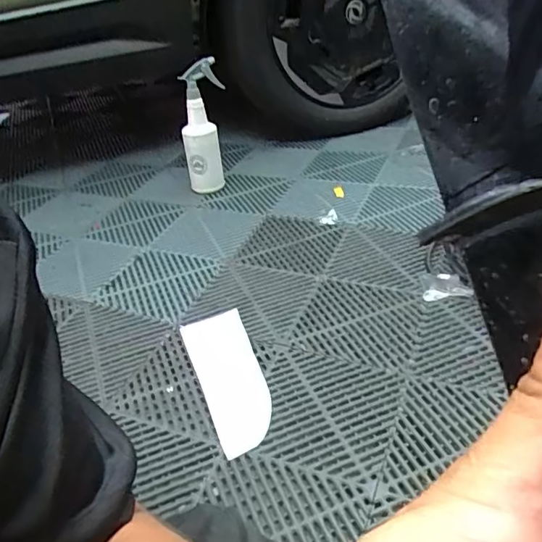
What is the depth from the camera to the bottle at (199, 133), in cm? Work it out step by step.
Edge pixels: (200, 58), (209, 194)
Actual size across the view ≈ 33.2 cm
Size in the image = √((209 − 200)² + (194 − 58)²) = 136 px
Focal length ≈ 530 px
Distance from the camera = focal length × actual size / size in the image = 530 × 33.2 / 136 = 129.4 cm
